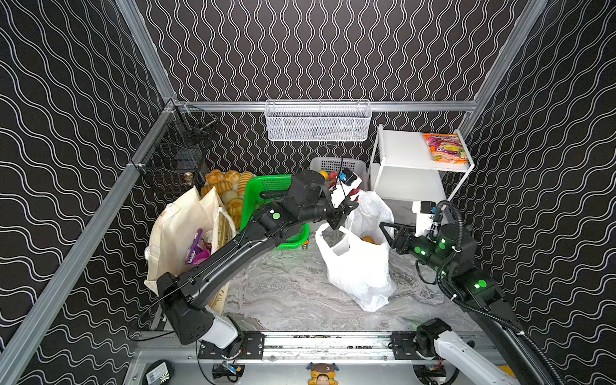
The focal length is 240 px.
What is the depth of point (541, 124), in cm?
67.8
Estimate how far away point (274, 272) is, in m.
0.92
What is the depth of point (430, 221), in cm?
59.2
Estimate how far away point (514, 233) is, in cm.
74.9
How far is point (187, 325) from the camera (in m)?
0.41
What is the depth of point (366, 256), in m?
0.67
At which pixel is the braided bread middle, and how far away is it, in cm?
(230, 185), 116.4 cm
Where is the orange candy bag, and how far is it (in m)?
(444, 148), 0.812 m
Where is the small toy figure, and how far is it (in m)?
(322, 373), 0.693 m
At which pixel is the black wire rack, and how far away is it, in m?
(174, 157), 0.941 m
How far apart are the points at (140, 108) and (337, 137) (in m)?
0.67
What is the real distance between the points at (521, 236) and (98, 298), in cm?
122.4
